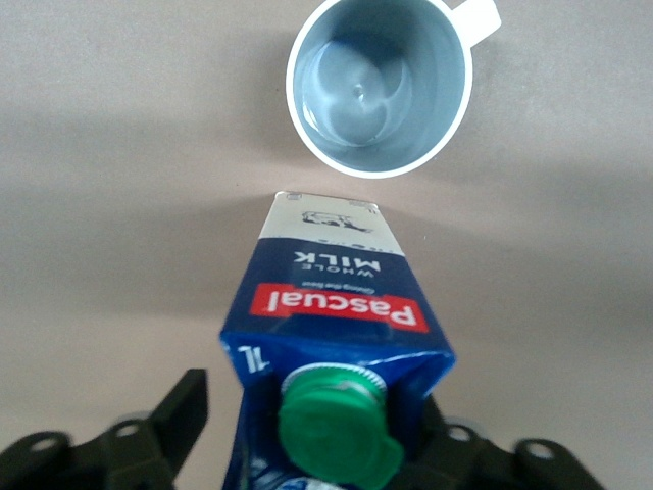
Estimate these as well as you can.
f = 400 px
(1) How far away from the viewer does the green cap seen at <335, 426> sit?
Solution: roughly 10.7 centimetres
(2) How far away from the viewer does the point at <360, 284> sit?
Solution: roughly 14.6 centimetres
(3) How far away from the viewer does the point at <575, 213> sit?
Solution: roughly 29.6 centimetres
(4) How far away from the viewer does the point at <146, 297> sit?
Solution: roughly 31.1 centimetres
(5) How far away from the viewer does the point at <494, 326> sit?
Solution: roughly 32.7 centimetres
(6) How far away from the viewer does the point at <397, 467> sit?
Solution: roughly 11.2 centimetres
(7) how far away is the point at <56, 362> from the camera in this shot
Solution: roughly 33.0 centimetres
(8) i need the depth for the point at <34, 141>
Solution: roughly 26.8 centimetres
